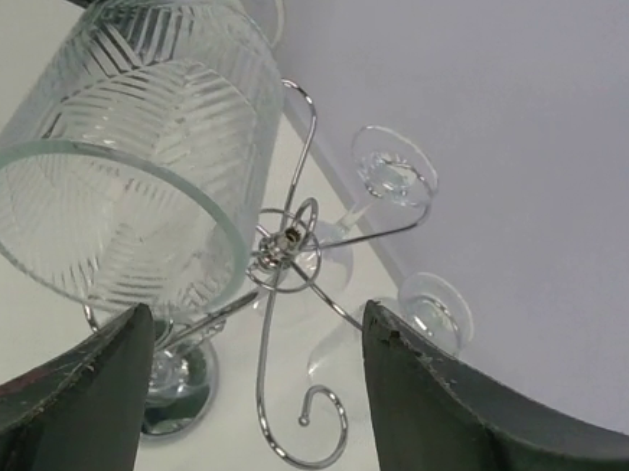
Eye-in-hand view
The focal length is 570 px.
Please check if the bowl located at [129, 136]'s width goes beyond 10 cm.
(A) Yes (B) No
B

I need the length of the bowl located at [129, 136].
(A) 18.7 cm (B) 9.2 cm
B

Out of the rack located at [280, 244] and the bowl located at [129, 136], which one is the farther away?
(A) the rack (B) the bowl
A

